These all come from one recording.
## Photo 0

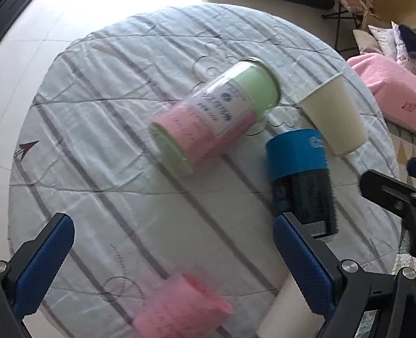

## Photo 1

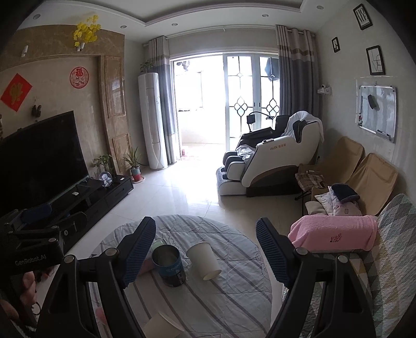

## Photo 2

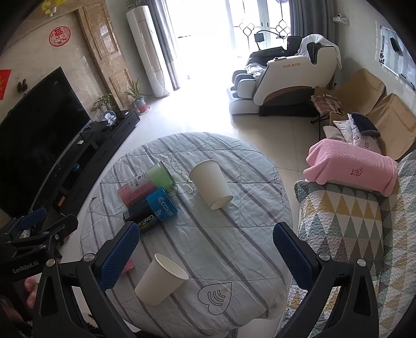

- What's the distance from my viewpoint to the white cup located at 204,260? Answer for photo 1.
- 35.5 cm.
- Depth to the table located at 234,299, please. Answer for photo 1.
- 29.4 cm.
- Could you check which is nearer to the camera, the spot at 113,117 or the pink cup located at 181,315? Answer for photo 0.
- The pink cup located at 181,315.
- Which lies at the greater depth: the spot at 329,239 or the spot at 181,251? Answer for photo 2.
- The spot at 329,239.
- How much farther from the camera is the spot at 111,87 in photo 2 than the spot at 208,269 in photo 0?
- 140.4 cm.
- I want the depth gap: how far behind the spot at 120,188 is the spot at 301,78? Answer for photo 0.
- 8.1 cm.
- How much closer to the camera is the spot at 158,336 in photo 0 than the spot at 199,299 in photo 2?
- 6.9 cm.
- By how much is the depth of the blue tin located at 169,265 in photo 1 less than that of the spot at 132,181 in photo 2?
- 4.6 cm.
